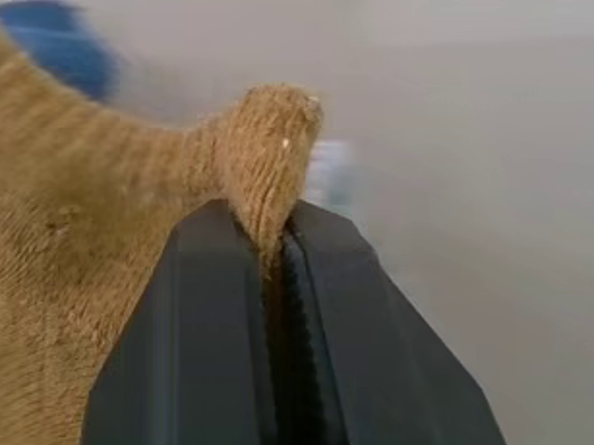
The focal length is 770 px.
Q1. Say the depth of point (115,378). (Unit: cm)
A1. 6.4

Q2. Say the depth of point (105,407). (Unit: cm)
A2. 6.2

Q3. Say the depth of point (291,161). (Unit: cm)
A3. 8.9

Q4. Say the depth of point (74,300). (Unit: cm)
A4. 10.0

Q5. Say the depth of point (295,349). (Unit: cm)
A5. 7.2

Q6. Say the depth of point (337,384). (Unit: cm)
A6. 6.4

